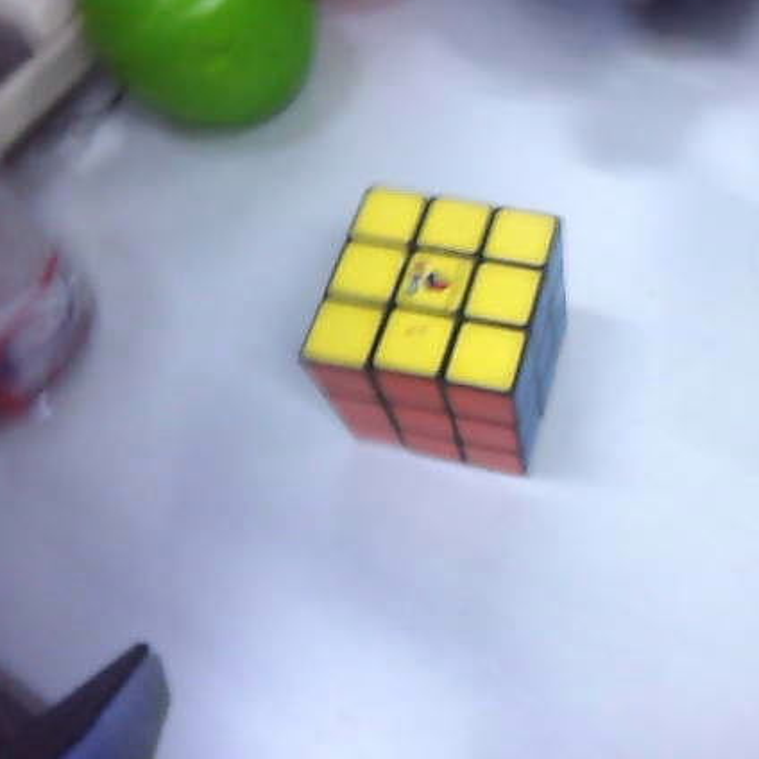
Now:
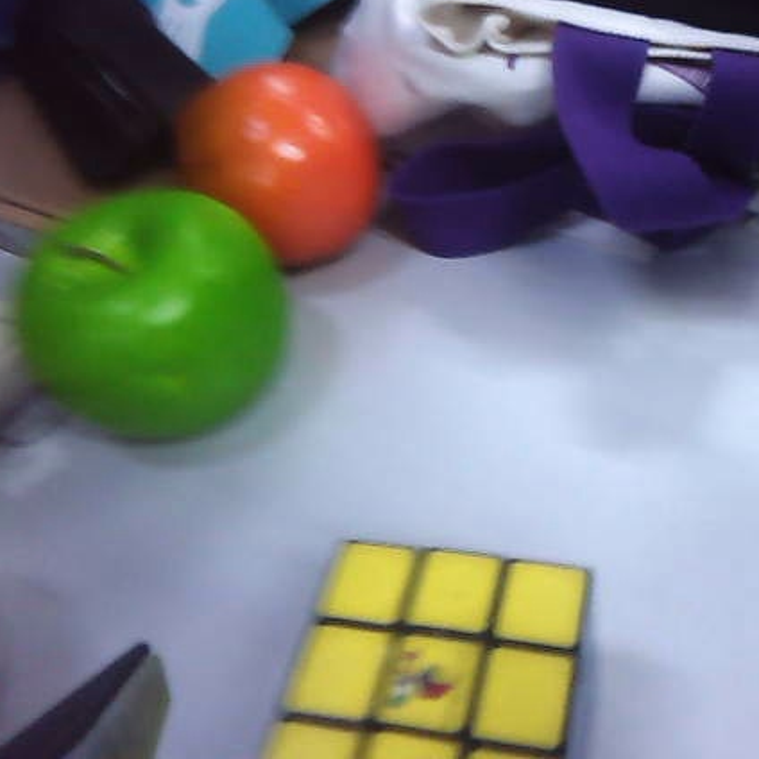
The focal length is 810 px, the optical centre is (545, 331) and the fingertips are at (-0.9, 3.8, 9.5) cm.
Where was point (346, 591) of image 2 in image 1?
[372, 221]
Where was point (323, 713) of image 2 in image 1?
[357, 296]
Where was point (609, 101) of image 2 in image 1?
out of view
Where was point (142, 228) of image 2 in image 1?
out of view
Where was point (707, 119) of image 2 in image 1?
out of view
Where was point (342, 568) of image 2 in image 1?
[368, 206]
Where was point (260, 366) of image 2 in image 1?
[293, 66]
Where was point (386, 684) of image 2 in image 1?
[402, 281]
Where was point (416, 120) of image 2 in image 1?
out of view
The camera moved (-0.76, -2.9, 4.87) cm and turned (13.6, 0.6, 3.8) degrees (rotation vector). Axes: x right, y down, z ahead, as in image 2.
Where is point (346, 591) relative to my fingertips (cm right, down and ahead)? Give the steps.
Match in image 1: (372, 221)
Lens distortion: small
With the camera's turn undone = (372, 221) rotated by (-13.6, -0.6, -3.8) degrees = (363, 426)
Shift in y = 426 - 591 = -165 px
Pixels from centre = 426 - 331 = 95 px
Depth = (focal length · move down - pixels from centre · move ahead) / shift = (810 · (-2.9) - 95 · 4.87) / (-165) = (-2349 - 462.65) / (-165) = -2811.65 / (-165) = 17.0 cm
Right of the camera = (x - centre x) · depth / focal length = (346 - 545) · 17.0 / 810 = -4.2 cm
Down from the camera = (y - centre y) · depth / focal length = (591 - 331) · 17.0 / 810 = 5.5 cm
From the fingertips = (right, down, depth) - fingertips = (-4.2, 5.5, 17.0) - (-0.9, 3.8, 9.5) = (-3.3, 1.7, 7.5) cm
Between the fingers? no
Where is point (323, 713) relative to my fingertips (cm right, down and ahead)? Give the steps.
Match in image 1: (357, 296)
Lens distortion: small
With the camera's turn undone = (357, 296) rotated by (-13.6, -0.6, -3.8) degrees = (349, 504)
Shift in y = 504 - 713 = -209 px
Pixels from centre = 504 - 331 = 173 px
Depth = (focal length · move down - pixels from centre · move ahead) / shift = (810 · (-2.9) - 173 · 4.87) / (-209) = (-2349 - 842.51) / (-209) = -3191.51 / (-209) = 15.3 cm
Right of the camera = (x - centre x) · depth / focal length = (323 - 545) · 15.3 / 810 = -4.2 cm
Down from the camera = (y - centre y) · depth / focal length = (713 - 331) · 15.3 / 810 = 7.2 cm
From the fingertips = (right, down, depth) - fingertips = (-4.2, 7.2, 15.3) - (-0.9, 3.8, 9.5) = (-3.3, 3.4, 5.8) cm
Between the fingers? no
